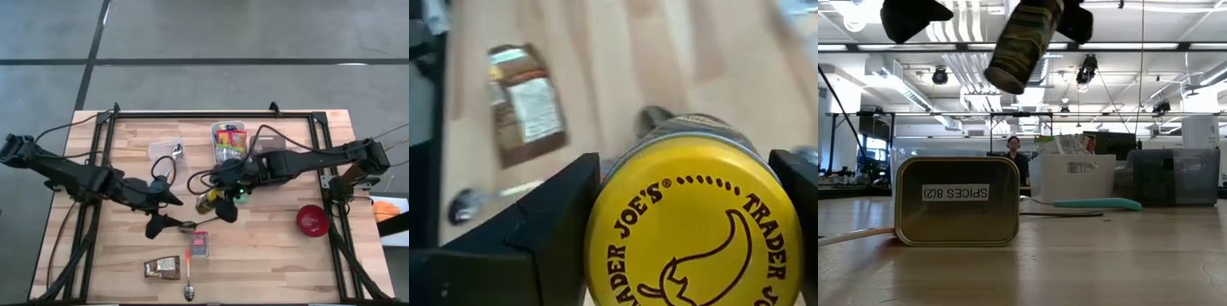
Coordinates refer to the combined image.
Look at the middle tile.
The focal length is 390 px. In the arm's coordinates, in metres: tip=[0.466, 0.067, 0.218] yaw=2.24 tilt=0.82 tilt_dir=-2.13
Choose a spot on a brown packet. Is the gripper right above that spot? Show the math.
Brown packet: at (526, 110)
Spot straight below the gripper: (692, 173)
Error right in the image ≈ -0.221 m
Error up in the image ≈ 0.125 m
Image right, in the arm's axes = (cos(yaw), sin(yaw)) = (cos(2.24), sin(2.24)) = (-0.620, 0.784)
Image up, in the arm's axes = (-sin(yaw), cos(yaw)) = (-0.784, -0.620)
Move = error right * image right + error up * image up = -0.221 * (-0.620, 0.784) + 0.125 * (-0.784, -0.620) = (0.039, -0.251) m
New position = tip + move = (0.466, 0.067) + (0.039, -0.251) = (0.505, -0.184) m
Length of the move = sqrt(0.039^2 + (-0.251)^2) = 0.254 m
Lined up (within 0.02 m)? 0.254 >= 0.02, so no
